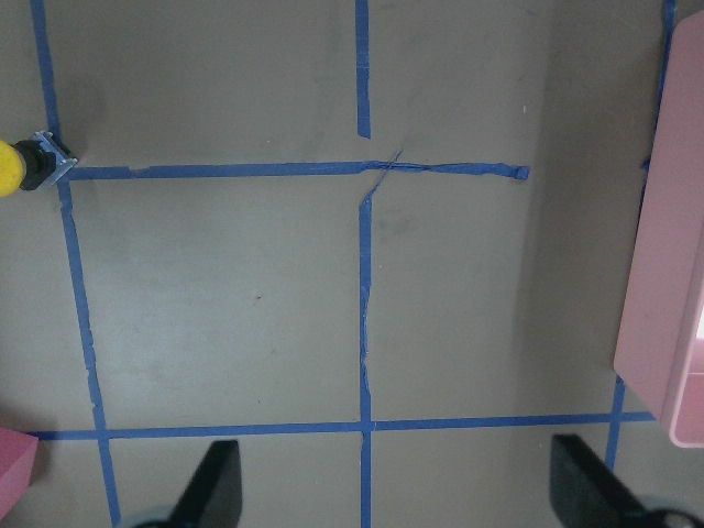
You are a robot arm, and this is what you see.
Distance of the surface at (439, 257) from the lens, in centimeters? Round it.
43 cm
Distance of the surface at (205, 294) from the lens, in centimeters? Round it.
43 cm
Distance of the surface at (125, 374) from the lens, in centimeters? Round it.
45 cm
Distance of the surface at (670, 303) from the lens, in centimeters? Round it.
38 cm
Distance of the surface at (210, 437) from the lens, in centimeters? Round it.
47 cm
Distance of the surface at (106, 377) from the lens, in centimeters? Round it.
45 cm
